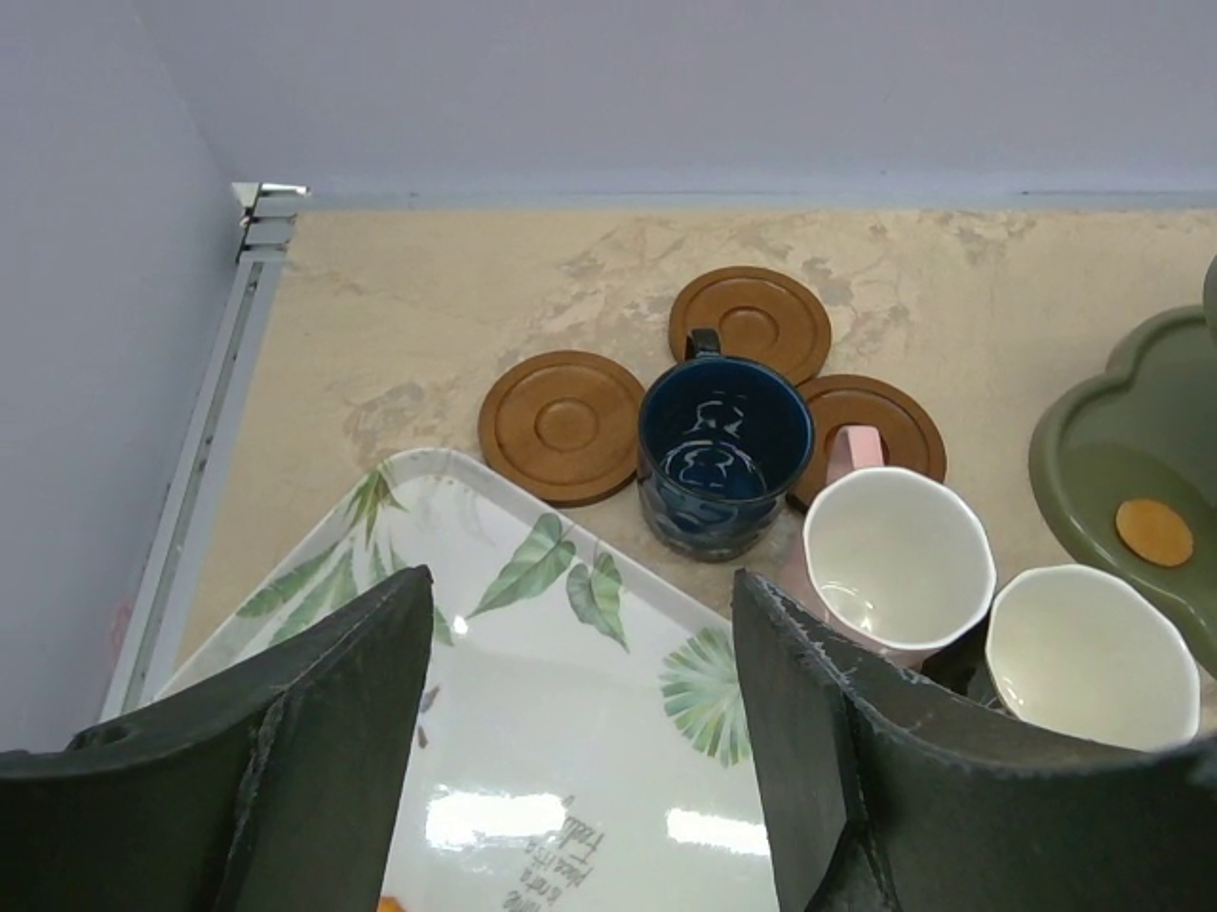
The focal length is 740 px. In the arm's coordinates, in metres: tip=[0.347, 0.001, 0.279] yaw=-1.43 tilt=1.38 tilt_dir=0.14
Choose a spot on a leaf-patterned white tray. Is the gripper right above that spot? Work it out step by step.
Leaf-patterned white tray: at (580, 779)
Where the gripper would land: (603, 775)
Gap right in the picture: about -0.011 m
Gap up in the picture: about -0.002 m
Picture right, in the arm's axes = (cos(yaw), sin(yaw)) = (cos(-1.43), sin(-1.43)) = (0.140, -0.990)
Picture up, in the arm's axes = (-sin(yaw), cos(yaw)) = (0.990, 0.140)
Move = gap right * picture right + gap up * picture up = -0.011 * (0.140, -0.990) + (-0.002) * (0.990, 0.140) = (-0.004, 0.011) m
New position = tip + move = (0.347, 0.001) + (-0.004, 0.011) = (0.343, 0.012) m
Distance to move = sqrt((-0.004)^2 + 0.011^2) = 0.012 m
Lined up (within 0.02 m)? 0.012 < 0.02, so yes
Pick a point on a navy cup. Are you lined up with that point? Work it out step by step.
Navy cup: at (725, 426)
Where the gripper would land: (603, 775)
Gap right in the picture: about 0.069 m
Gap up in the picture: about 0.179 m
Picture right, in the arm's axes = (cos(yaw), sin(yaw)) = (cos(-1.43), sin(-1.43)) = (0.140, -0.990)
Picture up, in the arm's axes = (-sin(yaw), cos(yaw)) = (0.990, 0.140)
Move = gap right * picture right + gap up * picture up = 0.069 * (0.140, -0.990) + 0.179 * (0.990, 0.140) = (0.187, -0.043) m
New position = tip + move = (0.347, 0.001) + (0.187, -0.043) = (0.534, -0.042) m
Distance to move = sqrt(0.187^2 + (-0.043)^2) = 0.192 m
Lined up (within 0.02 m)? 0.192 >= 0.02, so no
